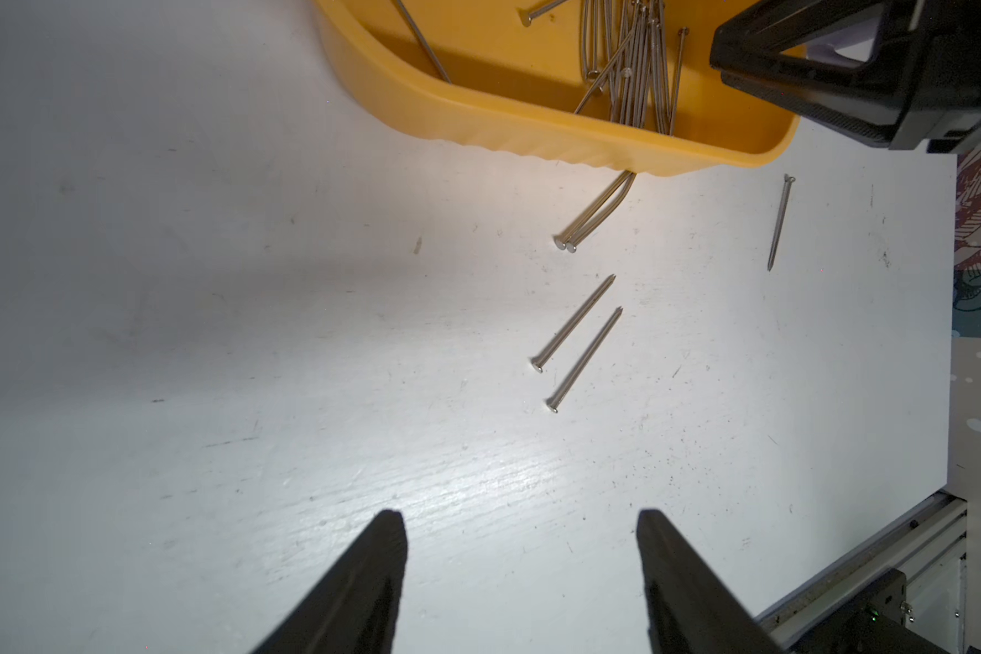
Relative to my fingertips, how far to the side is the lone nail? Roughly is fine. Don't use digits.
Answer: right eight inches
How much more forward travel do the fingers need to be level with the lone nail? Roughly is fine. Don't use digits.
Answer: ten inches
